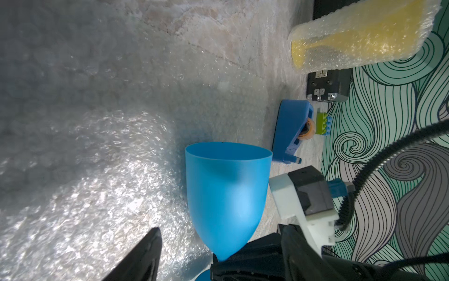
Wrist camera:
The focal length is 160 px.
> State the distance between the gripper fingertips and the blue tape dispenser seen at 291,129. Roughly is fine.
238mm
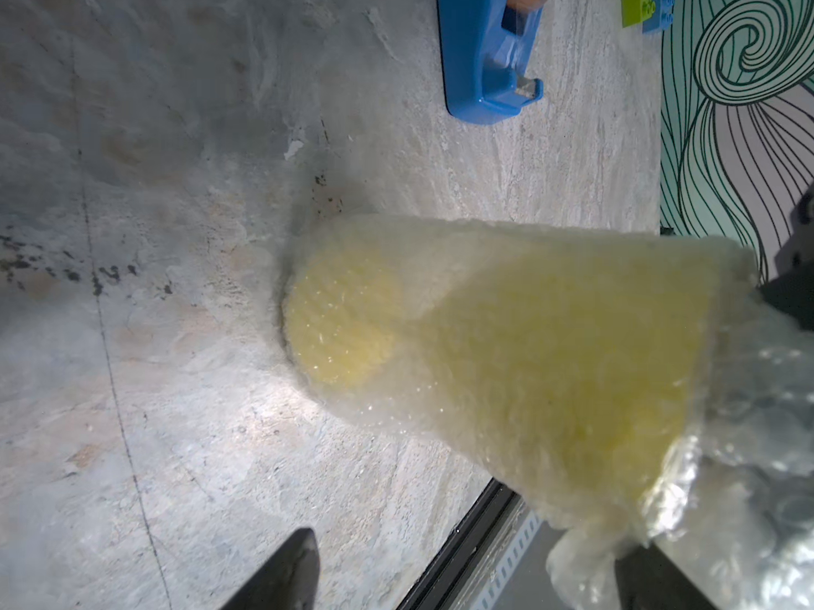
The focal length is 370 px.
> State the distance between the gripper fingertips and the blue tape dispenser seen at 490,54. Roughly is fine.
241mm
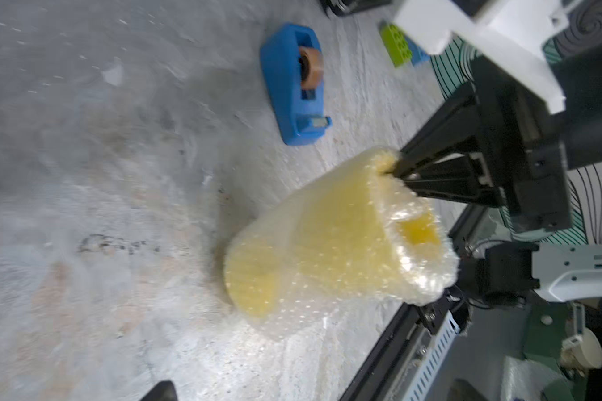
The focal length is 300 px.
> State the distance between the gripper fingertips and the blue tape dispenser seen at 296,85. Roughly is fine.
313mm
